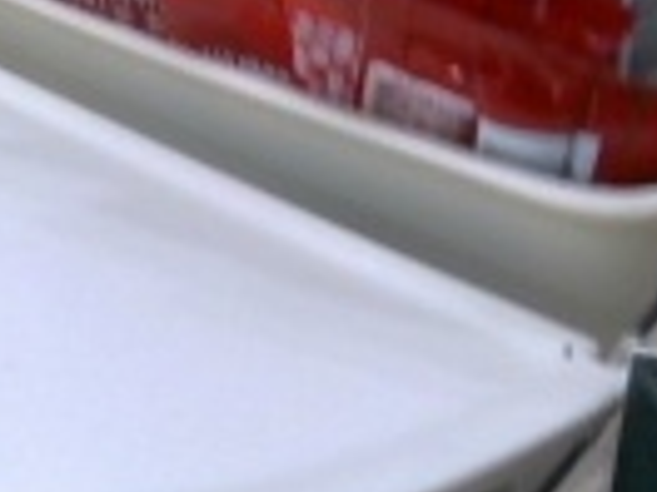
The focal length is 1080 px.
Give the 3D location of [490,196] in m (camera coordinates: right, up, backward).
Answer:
(0.016, 0.005, -0.119)

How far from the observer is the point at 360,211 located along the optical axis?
5.25 inches

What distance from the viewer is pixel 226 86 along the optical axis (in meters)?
0.138

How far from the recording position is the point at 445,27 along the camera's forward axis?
0.394 ft

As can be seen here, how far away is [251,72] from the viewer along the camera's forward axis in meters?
0.140

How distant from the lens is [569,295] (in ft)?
0.384

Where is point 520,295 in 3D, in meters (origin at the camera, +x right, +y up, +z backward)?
(0.020, -0.006, -0.122)

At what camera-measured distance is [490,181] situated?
0.118 m

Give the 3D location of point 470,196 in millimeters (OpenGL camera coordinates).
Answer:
(14, 5, -122)

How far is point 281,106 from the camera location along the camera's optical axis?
133mm

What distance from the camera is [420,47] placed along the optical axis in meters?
0.123

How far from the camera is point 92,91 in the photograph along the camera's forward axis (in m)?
0.158
